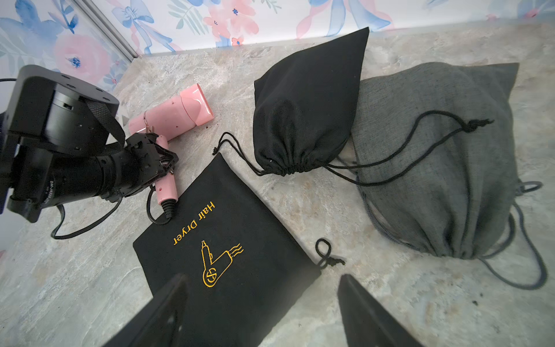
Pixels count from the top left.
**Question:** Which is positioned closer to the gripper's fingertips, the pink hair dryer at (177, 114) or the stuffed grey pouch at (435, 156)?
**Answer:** the stuffed grey pouch

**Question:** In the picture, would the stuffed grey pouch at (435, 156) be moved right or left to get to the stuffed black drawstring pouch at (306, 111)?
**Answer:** left

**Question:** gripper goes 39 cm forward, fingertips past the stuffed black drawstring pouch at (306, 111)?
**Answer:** yep

